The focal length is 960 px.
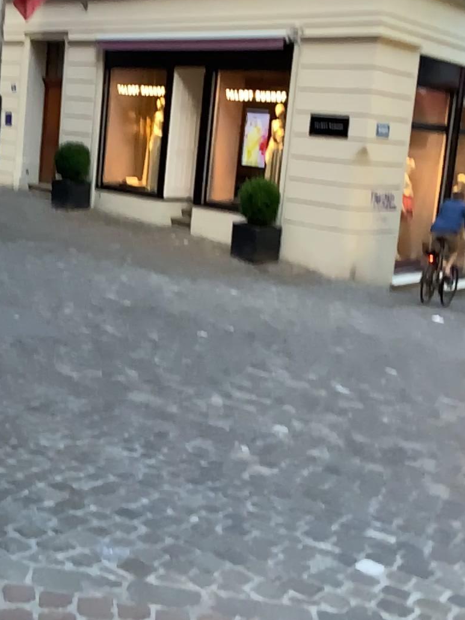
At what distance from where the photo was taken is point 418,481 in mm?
4121

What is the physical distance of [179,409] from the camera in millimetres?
4793

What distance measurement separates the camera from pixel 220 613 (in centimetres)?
259

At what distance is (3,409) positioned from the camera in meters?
4.30

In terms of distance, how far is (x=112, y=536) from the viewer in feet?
9.78

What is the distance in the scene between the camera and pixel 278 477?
3.86 metres

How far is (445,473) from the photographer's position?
4353 millimetres

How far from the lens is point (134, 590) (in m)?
2.63
